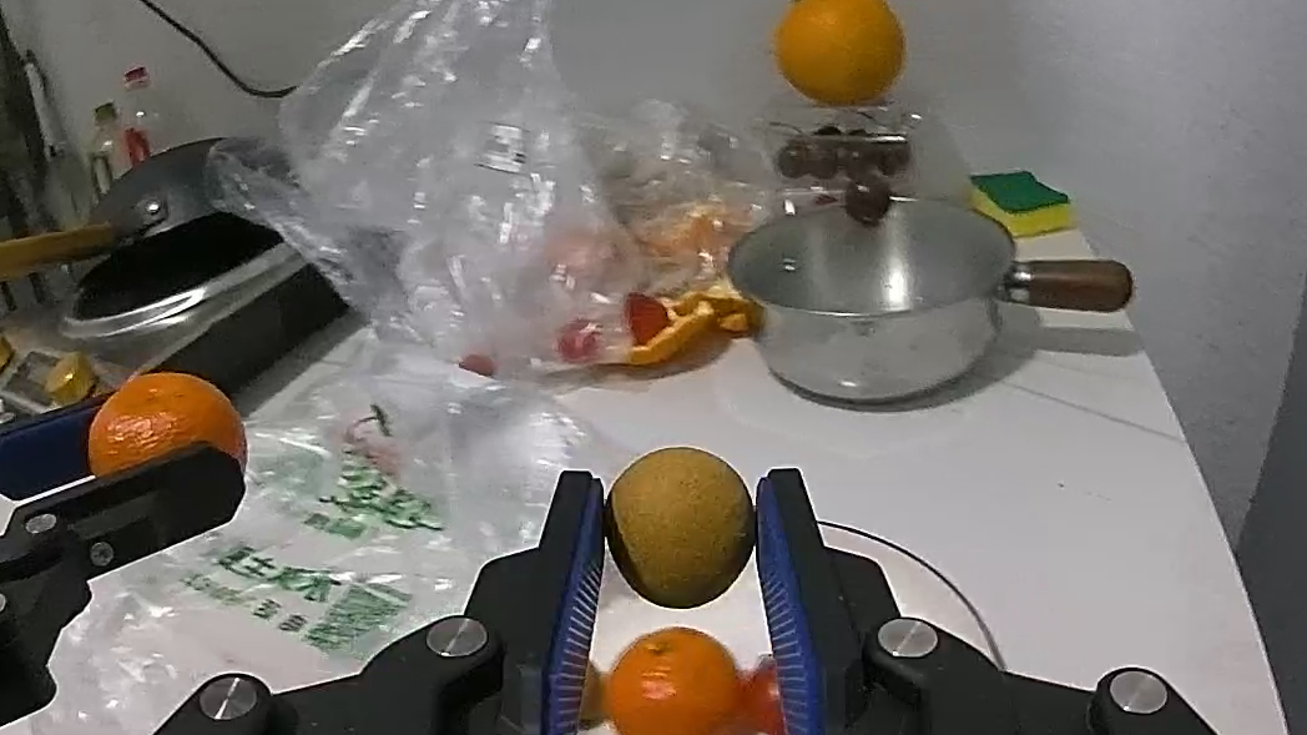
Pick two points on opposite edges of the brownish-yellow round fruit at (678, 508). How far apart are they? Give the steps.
Real size ~ 2.7 cm
Opposite edges: (674, 446), (686, 610)
Size in pixels = sqrt((686 - 674)**2 + (610 - 446)**2) = 164 px
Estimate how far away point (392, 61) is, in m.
0.443
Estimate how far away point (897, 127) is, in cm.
54.6
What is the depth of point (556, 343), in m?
0.475
